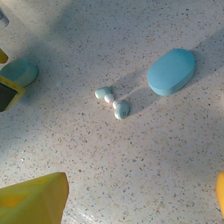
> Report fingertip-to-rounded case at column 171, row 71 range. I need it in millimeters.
143 mm
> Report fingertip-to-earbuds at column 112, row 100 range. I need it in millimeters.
159 mm
